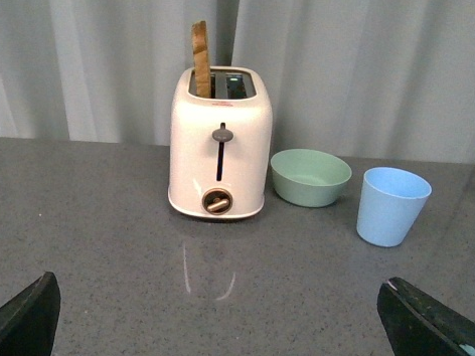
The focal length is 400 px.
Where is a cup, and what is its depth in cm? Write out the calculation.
Pixel: (388, 219)
Opposite edges: (387, 246), (400, 168)
Span in pixels = √((400 - 387)² + (246 - 168)²) = 79 px
Physical span ≈ 10.5 cm
Distance = focal length · physical span / span in pixels = 400 · 10.5 / 79 = 53.2 cm
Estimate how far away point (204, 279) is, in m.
0.462
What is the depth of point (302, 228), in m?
0.553
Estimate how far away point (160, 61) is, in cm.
68.5
